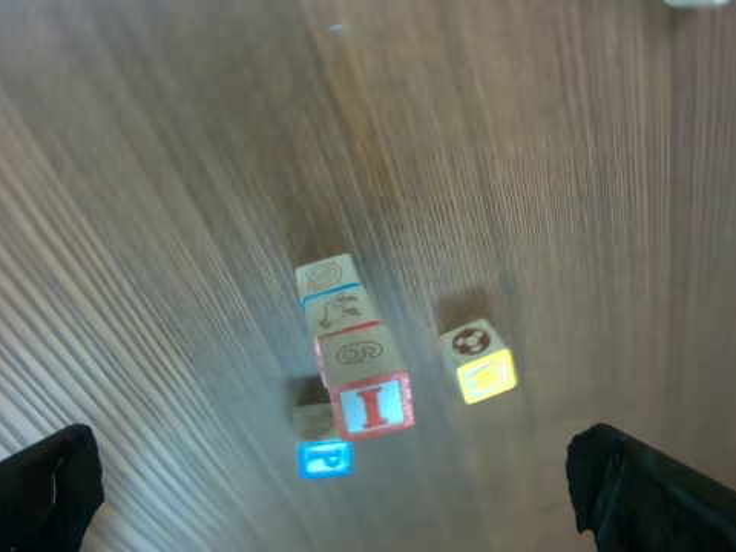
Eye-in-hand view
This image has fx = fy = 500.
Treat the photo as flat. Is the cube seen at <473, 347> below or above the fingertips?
above

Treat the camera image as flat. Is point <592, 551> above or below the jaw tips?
below

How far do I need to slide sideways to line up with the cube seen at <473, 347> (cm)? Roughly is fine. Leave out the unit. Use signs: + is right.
7

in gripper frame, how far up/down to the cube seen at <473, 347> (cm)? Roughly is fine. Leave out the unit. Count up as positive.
-8

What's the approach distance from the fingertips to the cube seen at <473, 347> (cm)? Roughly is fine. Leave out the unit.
16

